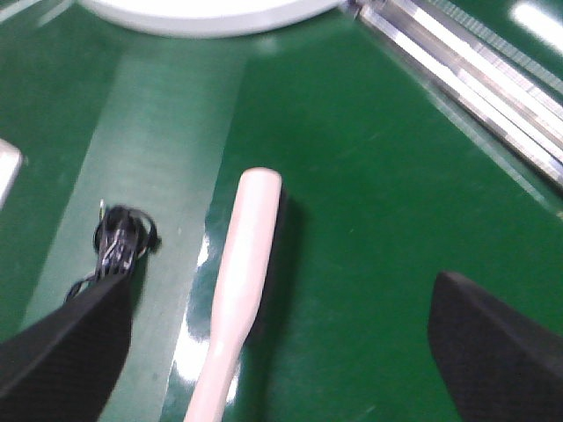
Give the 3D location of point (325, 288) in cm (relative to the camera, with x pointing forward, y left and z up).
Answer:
(38.7, -3.9, -8.1)

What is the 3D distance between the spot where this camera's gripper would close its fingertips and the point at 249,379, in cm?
27.0

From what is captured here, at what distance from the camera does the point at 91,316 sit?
96 millimetres

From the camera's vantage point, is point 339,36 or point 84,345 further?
point 339,36

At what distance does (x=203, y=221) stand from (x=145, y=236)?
2.26 inches

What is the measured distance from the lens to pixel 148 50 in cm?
54.5

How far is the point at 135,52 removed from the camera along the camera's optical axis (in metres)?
0.546

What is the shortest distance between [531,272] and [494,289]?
0.036 meters

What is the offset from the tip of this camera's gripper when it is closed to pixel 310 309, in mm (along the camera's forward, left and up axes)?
(261, -26, -68)

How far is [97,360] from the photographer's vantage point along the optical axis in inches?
3.91

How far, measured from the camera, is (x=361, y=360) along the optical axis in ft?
1.174

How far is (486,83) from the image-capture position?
18.68 inches

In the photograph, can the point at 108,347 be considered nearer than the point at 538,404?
No

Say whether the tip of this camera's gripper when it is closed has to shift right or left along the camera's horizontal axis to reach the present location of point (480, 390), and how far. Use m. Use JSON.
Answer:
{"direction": "right", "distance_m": 0.043}

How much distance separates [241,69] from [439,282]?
0.445 meters

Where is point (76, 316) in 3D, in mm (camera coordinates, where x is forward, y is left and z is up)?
(92, 43, -25)

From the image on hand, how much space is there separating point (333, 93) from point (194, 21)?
0.194 meters

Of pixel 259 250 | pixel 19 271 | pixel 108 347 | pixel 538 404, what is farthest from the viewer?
pixel 19 271

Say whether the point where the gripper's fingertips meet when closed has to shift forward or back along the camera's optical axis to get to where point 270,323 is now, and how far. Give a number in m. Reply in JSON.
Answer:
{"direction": "forward", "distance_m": 0.259}

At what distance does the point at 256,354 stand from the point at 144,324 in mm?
104

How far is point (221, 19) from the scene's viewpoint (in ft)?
1.716

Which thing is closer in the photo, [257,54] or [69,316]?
[69,316]

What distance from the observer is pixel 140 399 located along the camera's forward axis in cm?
36.0

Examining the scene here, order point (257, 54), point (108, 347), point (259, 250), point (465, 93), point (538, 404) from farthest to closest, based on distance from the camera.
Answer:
point (257, 54) → point (465, 93) → point (259, 250) → point (108, 347) → point (538, 404)

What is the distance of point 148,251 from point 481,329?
1.213 feet

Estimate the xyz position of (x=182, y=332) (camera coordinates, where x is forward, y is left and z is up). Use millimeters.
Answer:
(383, 87, -119)

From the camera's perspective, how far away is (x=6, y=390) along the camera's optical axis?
0.219ft
